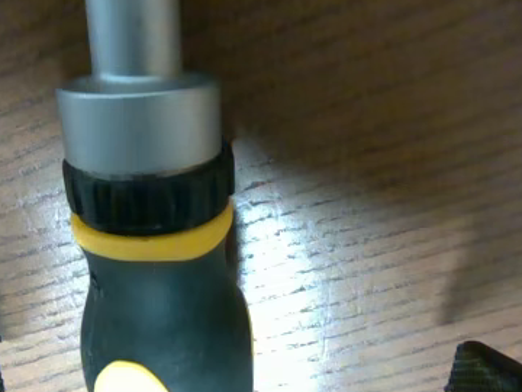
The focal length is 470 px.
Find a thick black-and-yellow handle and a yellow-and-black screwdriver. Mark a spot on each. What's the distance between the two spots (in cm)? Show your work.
Thick black-and-yellow handle: pixel (164, 343), depth ≈ 6.6 cm
Yellow-and-black screwdriver: pixel (148, 166), depth ≈ 5.7 cm
Difference in the image plane ≈ 2.4 cm
Depth difference = 6.6 - 5.7 = 0.9 cm
Straight-line distance = √(difference in the image plane² + depth difference²) = √(2.4² + 0.9²) = 2.6 cm
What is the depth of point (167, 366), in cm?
6.7
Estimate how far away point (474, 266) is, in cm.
9.4
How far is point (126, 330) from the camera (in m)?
0.066
